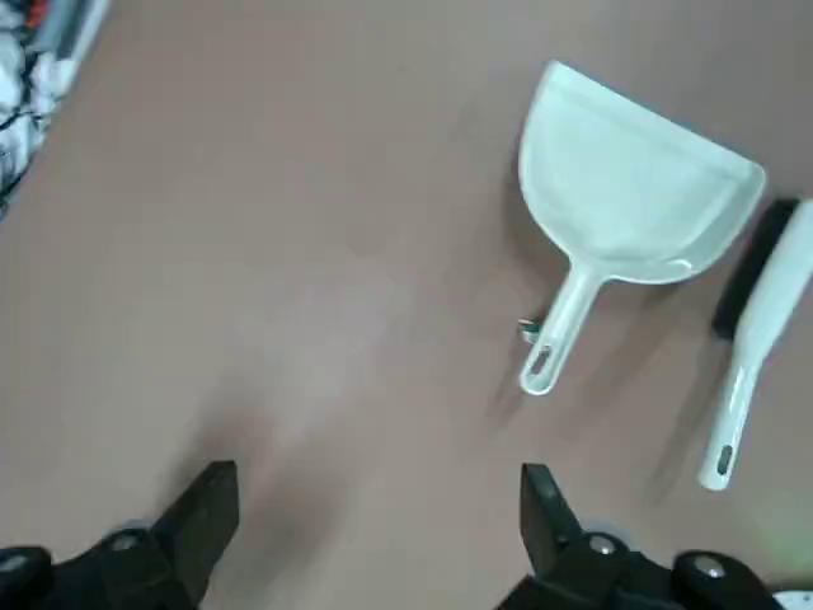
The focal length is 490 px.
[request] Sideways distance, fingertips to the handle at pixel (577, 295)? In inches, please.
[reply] right: 6.3
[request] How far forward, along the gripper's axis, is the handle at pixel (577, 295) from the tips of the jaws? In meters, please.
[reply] 0.313
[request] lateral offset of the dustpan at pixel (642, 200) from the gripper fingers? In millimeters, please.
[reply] right: 235
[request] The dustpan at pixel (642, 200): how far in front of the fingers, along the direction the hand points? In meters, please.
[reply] 0.356
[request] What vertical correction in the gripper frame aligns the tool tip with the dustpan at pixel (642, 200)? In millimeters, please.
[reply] up: 119
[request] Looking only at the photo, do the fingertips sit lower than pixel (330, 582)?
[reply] no
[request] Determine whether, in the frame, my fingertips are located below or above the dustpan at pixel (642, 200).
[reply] below
